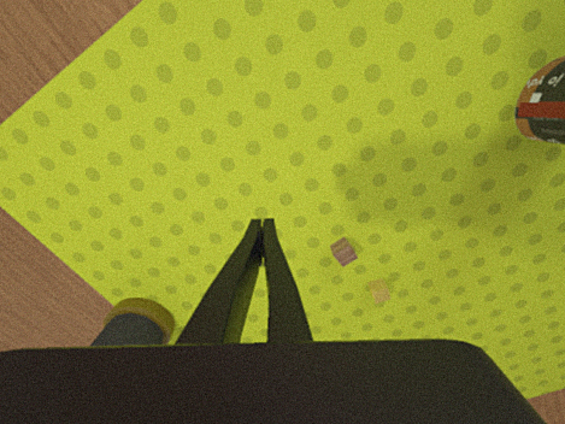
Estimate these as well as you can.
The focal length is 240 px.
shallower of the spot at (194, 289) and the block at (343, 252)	The block at (343, 252)
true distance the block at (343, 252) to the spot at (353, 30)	215mm
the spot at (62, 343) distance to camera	1290mm
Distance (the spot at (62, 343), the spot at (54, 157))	1599mm
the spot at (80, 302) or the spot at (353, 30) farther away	The spot at (80, 302)
